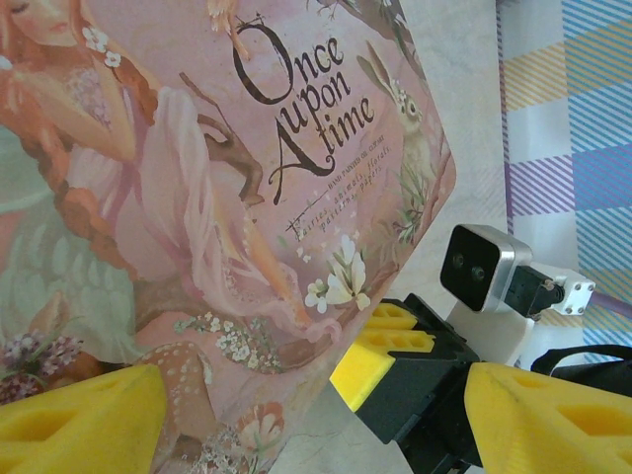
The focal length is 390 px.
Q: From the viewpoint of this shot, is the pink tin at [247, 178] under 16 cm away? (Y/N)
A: Y
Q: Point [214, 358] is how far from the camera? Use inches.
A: 4.4
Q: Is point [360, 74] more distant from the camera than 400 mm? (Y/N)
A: N
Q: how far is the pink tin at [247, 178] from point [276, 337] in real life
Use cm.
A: 5.3
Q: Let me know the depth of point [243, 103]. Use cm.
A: 12.3
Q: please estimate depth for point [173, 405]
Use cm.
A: 10.1
